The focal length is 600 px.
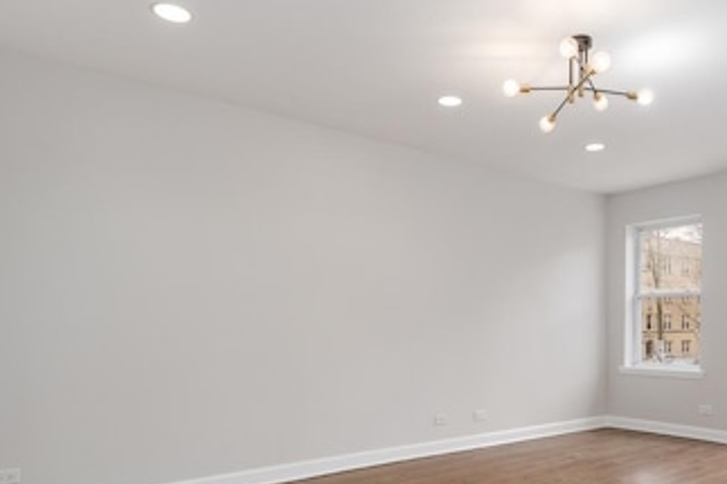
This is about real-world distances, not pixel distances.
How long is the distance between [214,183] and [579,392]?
4259mm

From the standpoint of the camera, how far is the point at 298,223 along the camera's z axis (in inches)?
187

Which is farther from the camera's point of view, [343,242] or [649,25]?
[343,242]

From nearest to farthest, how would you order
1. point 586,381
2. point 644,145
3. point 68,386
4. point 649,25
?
point 649,25 < point 68,386 < point 644,145 < point 586,381

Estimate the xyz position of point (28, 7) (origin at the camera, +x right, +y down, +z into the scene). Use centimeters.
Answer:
(-158, -111, 345)

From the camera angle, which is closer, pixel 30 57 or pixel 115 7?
pixel 115 7

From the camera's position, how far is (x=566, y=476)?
422cm

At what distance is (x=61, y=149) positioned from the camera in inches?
160

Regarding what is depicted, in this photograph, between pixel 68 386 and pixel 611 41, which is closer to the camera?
pixel 611 41

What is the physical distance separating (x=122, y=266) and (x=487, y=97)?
2.58 metres

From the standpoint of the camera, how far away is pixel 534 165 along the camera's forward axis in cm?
570

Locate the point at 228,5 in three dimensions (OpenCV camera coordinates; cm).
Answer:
(-61, -112, 324)

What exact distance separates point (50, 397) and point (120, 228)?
1079 millimetres

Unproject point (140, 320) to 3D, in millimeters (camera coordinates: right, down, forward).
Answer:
(-1366, 529, 4129)

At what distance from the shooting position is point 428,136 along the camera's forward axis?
5.05 meters

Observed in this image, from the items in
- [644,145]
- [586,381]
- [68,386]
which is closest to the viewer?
[68,386]

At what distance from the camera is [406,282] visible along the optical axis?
5.20m

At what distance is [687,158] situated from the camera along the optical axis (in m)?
5.19

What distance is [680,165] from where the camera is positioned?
542 centimetres

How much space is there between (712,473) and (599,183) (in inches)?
127

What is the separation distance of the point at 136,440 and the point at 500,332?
3.25 metres

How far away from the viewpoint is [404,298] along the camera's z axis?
5.17 meters

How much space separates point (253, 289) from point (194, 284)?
40 centimetres
